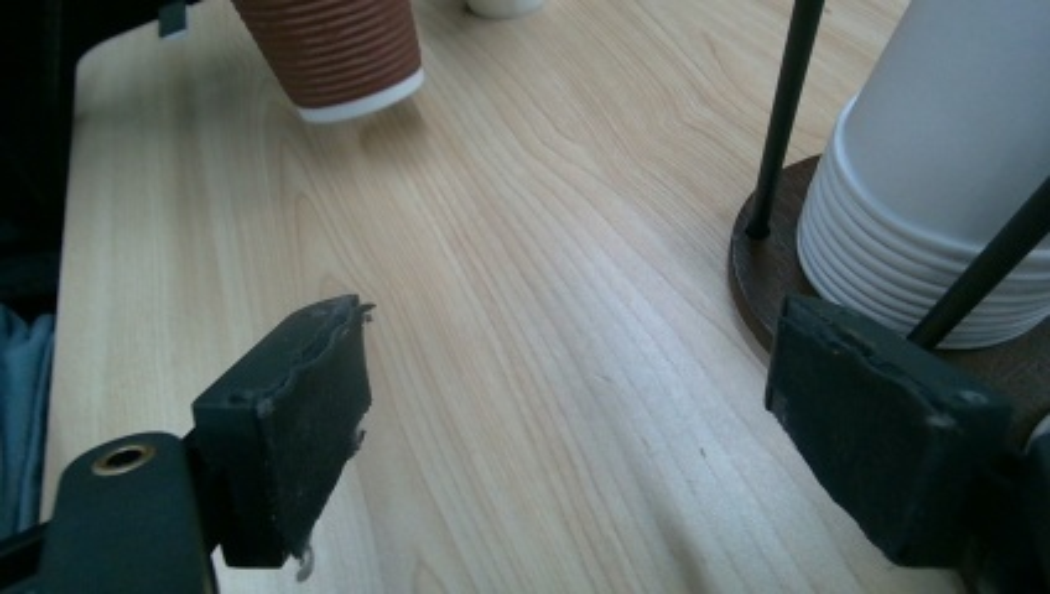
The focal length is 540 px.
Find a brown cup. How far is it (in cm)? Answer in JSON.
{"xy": [338, 43], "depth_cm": 21.3}
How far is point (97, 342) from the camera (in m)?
0.240
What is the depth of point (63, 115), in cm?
33.1
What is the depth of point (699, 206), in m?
0.222
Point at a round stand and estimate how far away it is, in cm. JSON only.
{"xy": [1009, 365], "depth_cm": 15.6}
